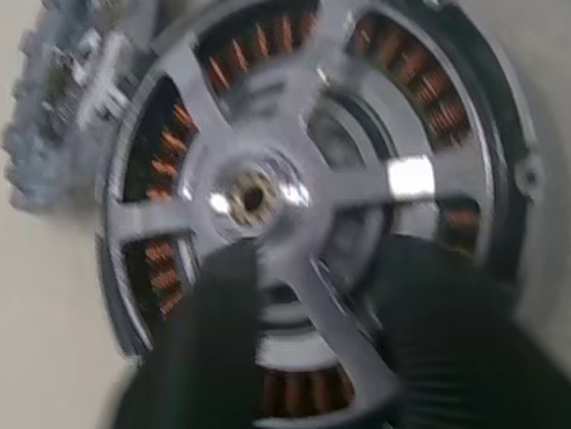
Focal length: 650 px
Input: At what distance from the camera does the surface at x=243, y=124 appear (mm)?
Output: Approx. 115 mm.
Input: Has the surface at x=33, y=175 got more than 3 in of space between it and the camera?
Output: Yes.
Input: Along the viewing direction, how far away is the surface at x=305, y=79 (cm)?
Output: Approx. 11.1 cm.
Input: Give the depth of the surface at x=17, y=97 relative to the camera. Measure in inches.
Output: Approx. 7.4 in.
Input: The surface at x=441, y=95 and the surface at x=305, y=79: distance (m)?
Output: Approx. 0.023 m.
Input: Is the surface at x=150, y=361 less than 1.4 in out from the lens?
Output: No.
